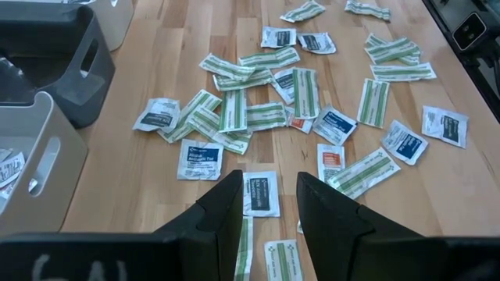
Query: Guess how far the green-and-white bandage strip at [238, 72] is from the lens. Use mm. A rough figure will do. Reply in plain English.
Result: Estimated at 364 mm.
Query: how far sideways is the green-and-white bandage strip at [238, 72] from the tool tip
Use mm. A rough figure will do. Reply in plain English.
Result: Around 30 mm left.
Query: Determine the axial distance between the fingertips and the white packet at [403, 143]. Use mm. A rough figure will do. Reply in plain English.
Result: Looks like 204 mm.
Query: lateral offset of the white packet at [403, 143] from the gripper fingers (mm)? A rough figure will do. Reply in plain English.
Result: It's 182 mm right.
Query: Report the green-and-white bandage strip at [238, 72]'s offset above or below the gripper's aim line in the end effector's frame. Use mm. A rough figure will do. Reply in plain English.
Result: It's 25 mm up.
